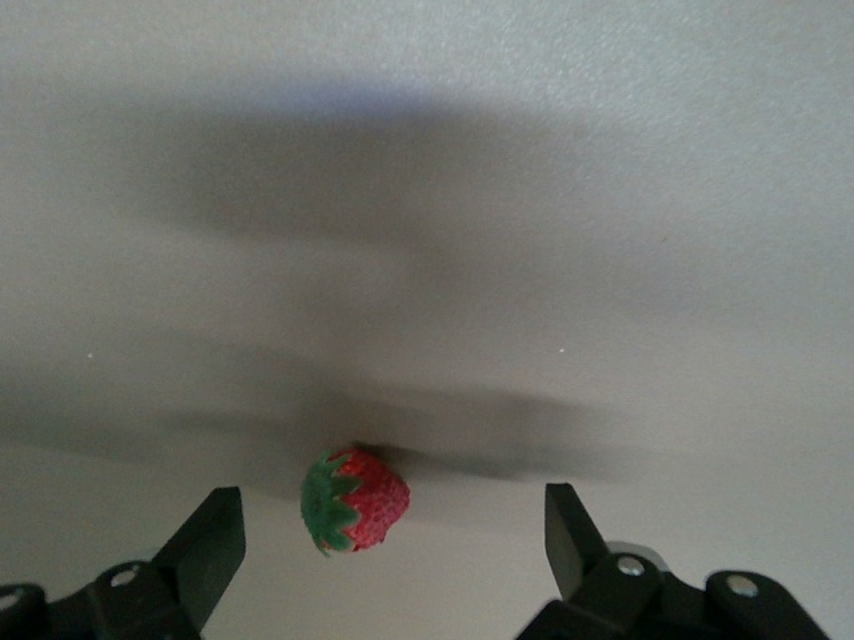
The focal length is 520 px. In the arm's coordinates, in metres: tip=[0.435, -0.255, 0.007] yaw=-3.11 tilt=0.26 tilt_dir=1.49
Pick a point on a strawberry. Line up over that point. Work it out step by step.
Strawberry: pixel (354, 499)
Going straight down, the gripper lands at: (396, 509)
Error right in the image ≈ -0.012 m
Error up in the image ≈ 0.010 m
Image right, in the arm's axes = (cos(yaw), sin(yaw)) = (cos(-3.11), sin(-3.11)) = (-1.000, -0.032)
Image up, in the arm's axes = (-sin(yaw), cos(yaw)) = (0.032, -1.000)
Move = error right × image right + error up × image up = -0.012 × (-1.000, -0.032) + 0.010 × (0.032, -1.000) = (0.012, -0.010) m
New position = tip + move = (0.435, -0.255) + (0.012, -0.010) = (0.447, -0.265) m
Length of the move = √(0.012² + (-0.010)²) = 0.016 m
Already lined up (within 0.02 m)? 0.016 < 0.02, so yes
